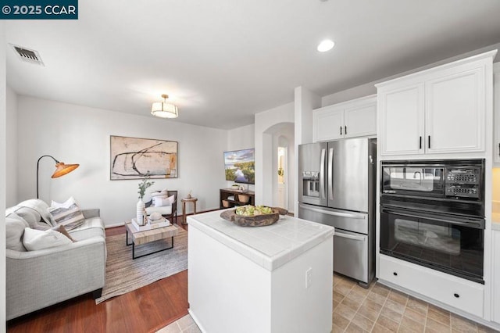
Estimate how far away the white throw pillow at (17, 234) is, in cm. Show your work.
Opposite edges: (16, 214), (16, 251)
Real size ≈ 33.5 cm
Size in pixels = 251 − 214 = 37 px
Focal length ≈ 190 px
Distance = focal length × real size ÷ size in pixels = 190 × 33.5 ÷ 37 = 172.0 cm
